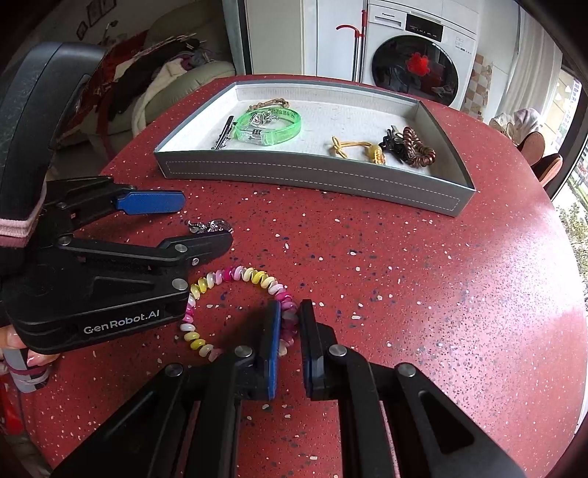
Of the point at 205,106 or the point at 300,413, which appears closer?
the point at 300,413

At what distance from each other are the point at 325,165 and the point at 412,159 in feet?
0.351

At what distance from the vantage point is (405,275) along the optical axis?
0.137 metres

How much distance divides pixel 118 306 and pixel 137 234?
0.127 metres

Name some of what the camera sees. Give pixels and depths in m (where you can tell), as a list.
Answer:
- silver heart pendant (211,226)
- grey tray (312,173): 0.165 m

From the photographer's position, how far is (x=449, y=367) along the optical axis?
0.332ft

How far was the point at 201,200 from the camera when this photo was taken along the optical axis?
18.2cm

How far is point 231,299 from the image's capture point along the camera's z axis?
0.134 metres

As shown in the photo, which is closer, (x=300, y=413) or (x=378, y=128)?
(x=300, y=413)

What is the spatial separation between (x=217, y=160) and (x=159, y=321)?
13.6cm

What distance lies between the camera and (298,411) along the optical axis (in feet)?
0.323

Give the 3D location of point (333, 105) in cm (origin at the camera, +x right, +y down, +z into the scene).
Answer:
(6.7, -21.1, 27.4)

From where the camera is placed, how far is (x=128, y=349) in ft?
0.378

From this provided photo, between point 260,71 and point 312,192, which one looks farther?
point 260,71

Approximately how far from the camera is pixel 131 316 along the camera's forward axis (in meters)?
0.071

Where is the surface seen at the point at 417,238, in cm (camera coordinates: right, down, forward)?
(9.9, -1.0, 15.2)

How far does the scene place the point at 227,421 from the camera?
0.144ft

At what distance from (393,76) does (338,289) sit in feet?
4.234
